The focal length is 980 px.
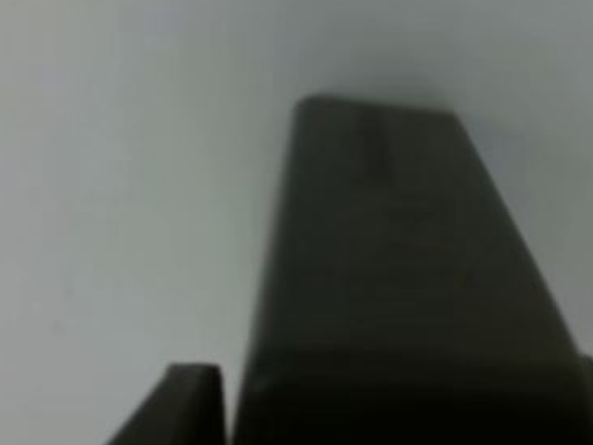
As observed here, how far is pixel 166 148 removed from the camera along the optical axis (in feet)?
0.663

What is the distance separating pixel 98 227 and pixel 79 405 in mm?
42

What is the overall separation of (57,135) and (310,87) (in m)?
0.052

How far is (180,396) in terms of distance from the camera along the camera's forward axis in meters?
0.120

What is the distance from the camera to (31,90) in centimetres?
19.7

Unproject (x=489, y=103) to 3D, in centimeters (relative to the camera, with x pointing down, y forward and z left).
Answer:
(-2.5, 20.0, -4.0)

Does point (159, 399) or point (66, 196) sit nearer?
point (159, 399)

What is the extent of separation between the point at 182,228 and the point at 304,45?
0.047 m

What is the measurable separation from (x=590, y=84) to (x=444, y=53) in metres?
0.032

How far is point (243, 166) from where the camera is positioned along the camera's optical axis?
0.668 ft

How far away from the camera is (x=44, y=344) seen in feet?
0.712

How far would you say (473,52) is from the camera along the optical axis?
0.644 ft

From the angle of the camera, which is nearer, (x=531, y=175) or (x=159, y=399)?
(x=159, y=399)

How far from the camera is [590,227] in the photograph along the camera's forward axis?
0.210 meters

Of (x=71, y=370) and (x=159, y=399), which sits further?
(x=71, y=370)

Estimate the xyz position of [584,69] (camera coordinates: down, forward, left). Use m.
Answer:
(-0.031, 0.198, -0.059)

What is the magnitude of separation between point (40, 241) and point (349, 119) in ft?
0.233

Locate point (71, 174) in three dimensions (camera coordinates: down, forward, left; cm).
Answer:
(-1.0, 20.4, 4.6)

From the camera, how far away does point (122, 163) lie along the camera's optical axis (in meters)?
0.203

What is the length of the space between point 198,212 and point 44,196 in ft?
0.103

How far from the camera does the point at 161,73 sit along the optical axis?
196 millimetres
